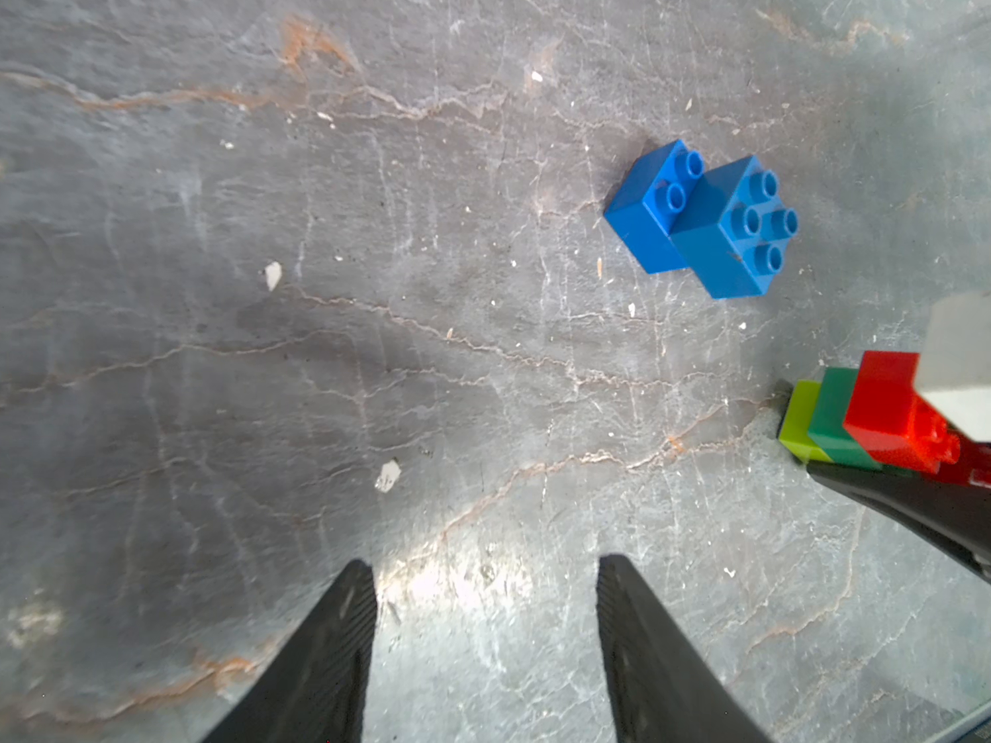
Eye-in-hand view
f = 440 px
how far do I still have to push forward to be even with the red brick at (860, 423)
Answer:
Approximately 0.073 m.
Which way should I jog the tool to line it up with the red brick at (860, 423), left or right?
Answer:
Right.
